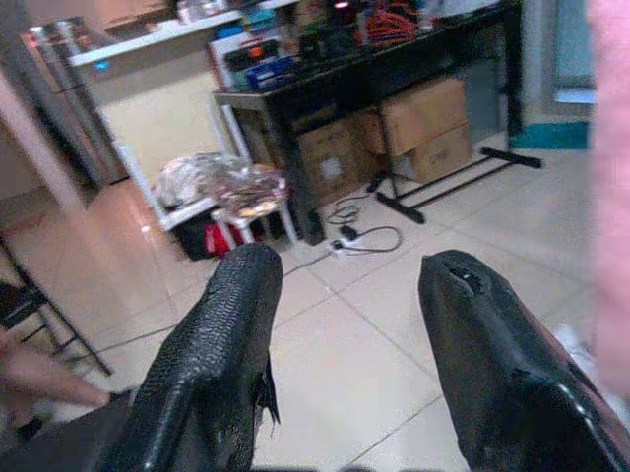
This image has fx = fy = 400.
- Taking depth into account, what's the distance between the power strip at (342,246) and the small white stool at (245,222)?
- 41 centimeters
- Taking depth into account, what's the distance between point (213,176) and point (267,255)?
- 166 centimeters
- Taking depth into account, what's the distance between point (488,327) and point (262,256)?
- 4 centimeters
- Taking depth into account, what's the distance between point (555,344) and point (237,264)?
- 6 centimeters
